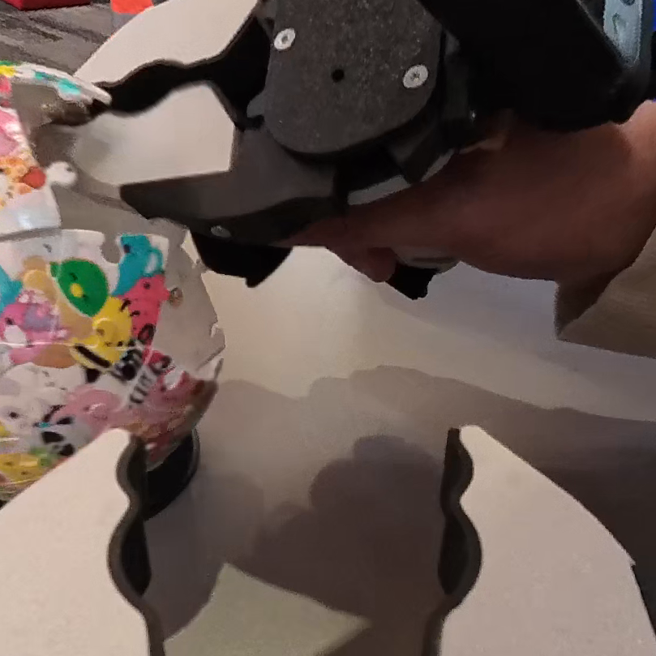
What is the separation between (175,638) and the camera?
0.183 metres

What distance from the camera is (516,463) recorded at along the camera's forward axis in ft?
0.365

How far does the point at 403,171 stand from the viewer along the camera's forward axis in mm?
169

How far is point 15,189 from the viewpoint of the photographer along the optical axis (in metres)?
0.155

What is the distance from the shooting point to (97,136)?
7.90 inches

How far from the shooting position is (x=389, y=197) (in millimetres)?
199

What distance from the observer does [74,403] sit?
16.2cm

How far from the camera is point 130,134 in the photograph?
204 millimetres

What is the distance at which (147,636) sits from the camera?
0.071 metres
